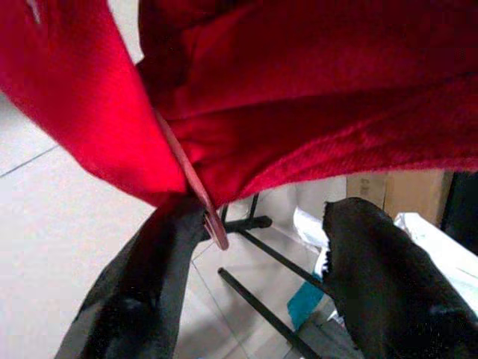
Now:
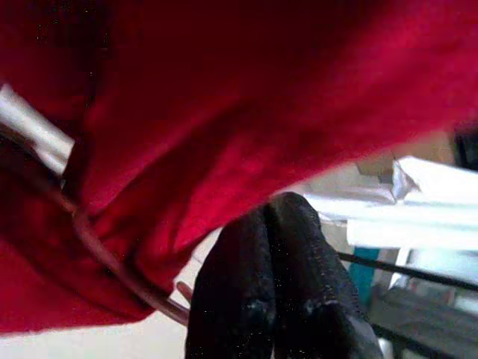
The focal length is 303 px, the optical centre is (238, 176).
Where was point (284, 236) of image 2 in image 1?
moved
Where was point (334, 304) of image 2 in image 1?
on the gripper
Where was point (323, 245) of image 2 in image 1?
on the gripper
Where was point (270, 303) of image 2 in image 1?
on the gripper
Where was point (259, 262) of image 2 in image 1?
on the gripper
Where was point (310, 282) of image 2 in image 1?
on the gripper
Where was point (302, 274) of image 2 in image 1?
on the gripper
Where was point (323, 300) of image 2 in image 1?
on the gripper
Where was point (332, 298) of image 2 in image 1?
on the gripper
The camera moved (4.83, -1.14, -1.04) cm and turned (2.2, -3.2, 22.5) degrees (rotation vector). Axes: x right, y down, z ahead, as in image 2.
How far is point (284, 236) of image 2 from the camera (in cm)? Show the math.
Same point in image 1: it moved, so can't triangulate
Estimated depth ~ 6.8 cm
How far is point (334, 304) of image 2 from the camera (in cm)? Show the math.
Same point in image 1: it moves with the camera, so can't triangulate
Estimated depth ~ 5.6 cm
